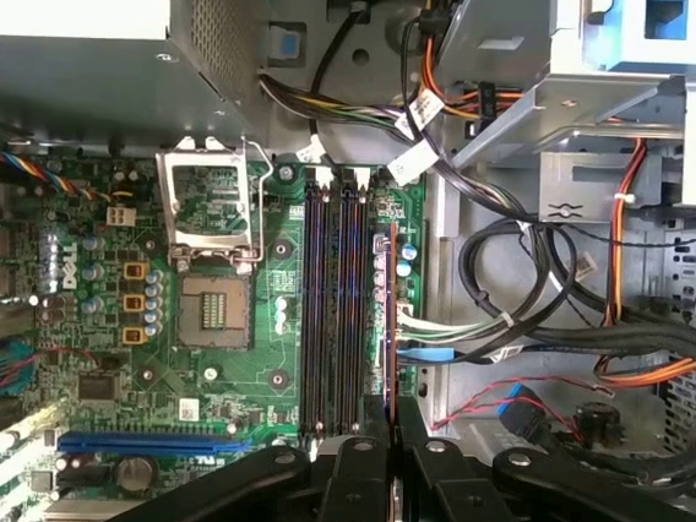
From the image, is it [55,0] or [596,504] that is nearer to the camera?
[596,504]

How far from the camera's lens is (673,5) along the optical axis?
124 mm

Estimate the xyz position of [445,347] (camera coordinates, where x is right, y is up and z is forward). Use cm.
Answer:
(5.5, -4.9, 27.4)

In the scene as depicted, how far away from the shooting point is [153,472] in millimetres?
279

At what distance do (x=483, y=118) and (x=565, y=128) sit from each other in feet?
0.22

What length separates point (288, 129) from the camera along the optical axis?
0.28 metres

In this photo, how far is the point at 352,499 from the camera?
89 mm

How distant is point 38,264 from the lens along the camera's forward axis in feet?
0.92

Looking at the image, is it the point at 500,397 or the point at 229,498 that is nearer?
the point at 229,498

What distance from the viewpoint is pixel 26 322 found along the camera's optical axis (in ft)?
0.90

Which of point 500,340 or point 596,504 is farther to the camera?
point 500,340

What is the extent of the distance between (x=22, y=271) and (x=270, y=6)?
21.0cm

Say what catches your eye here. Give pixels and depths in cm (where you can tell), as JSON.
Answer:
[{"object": "ram", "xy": [391, 317]}, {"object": "empty processor socket", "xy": [213, 299], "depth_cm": 27.8}]

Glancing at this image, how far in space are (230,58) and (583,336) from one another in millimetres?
207

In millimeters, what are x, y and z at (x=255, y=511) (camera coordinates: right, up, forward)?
(-18, -50, 96)

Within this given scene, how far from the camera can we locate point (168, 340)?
280mm

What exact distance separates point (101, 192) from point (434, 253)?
195 mm

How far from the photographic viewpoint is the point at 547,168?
23.3 cm
